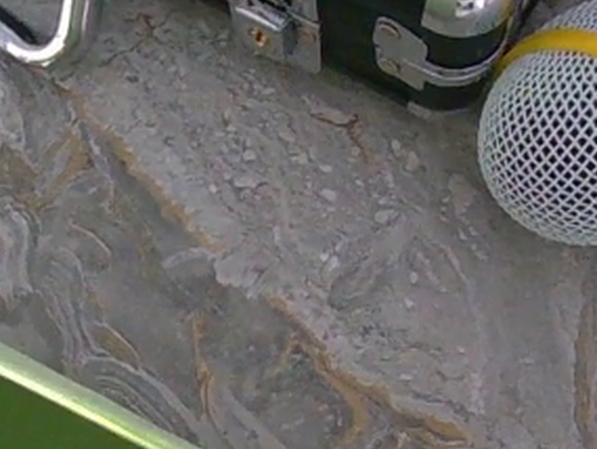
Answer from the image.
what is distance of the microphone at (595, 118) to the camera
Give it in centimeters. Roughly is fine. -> 17
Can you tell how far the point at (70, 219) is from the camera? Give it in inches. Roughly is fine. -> 9
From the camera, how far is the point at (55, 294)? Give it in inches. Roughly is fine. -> 9
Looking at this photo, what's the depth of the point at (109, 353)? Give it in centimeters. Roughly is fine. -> 21
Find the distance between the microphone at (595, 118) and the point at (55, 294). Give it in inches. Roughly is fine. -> 6
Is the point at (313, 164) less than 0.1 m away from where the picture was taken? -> No
